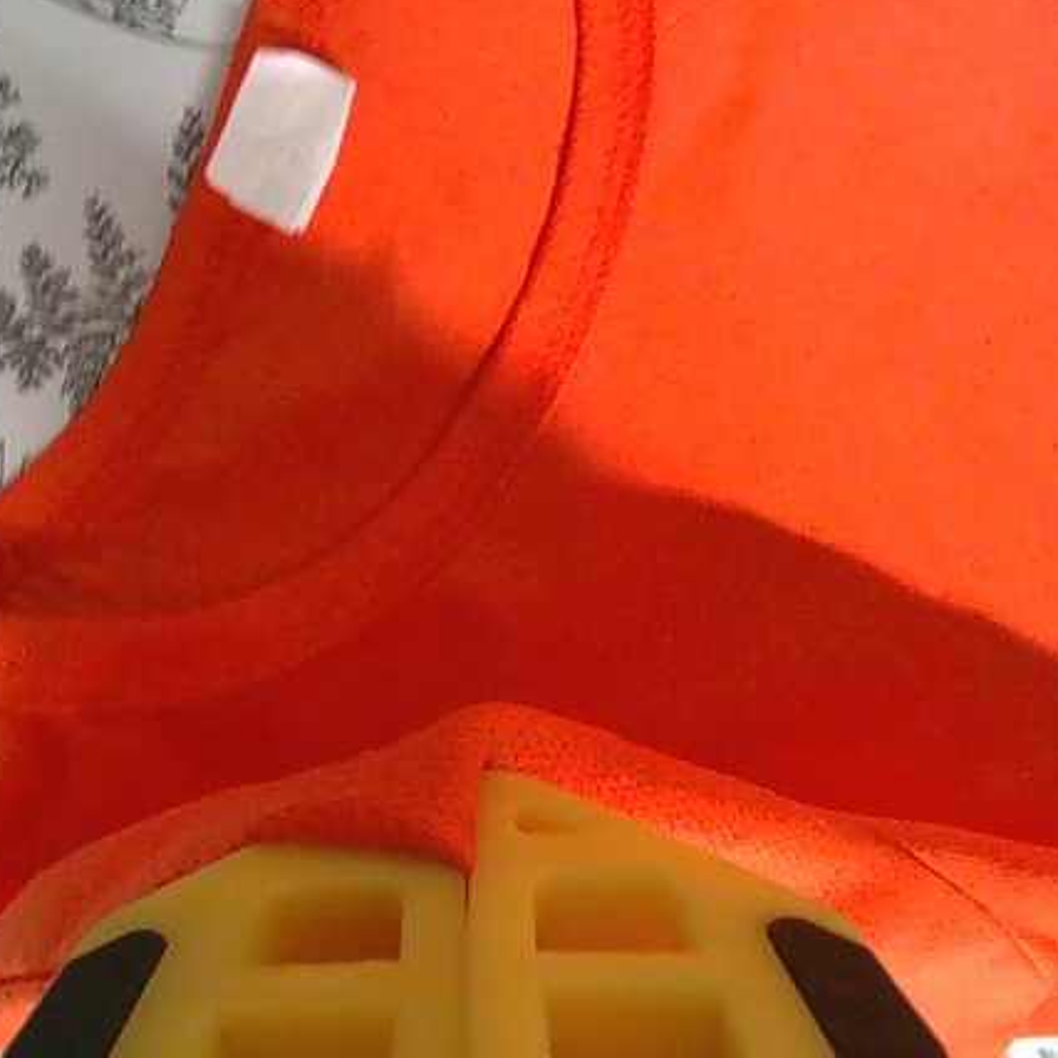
### Suppose someone pokes the white label near (271, 164) so it slides right in the picture; does it go toward the centre or away from the centre of the frame?
1: toward the centre
2: away from the centre
1

### To bring the white label near (271, 164) to the middle of the view, should the image content be dragged right or left?
1: right
2: left
1

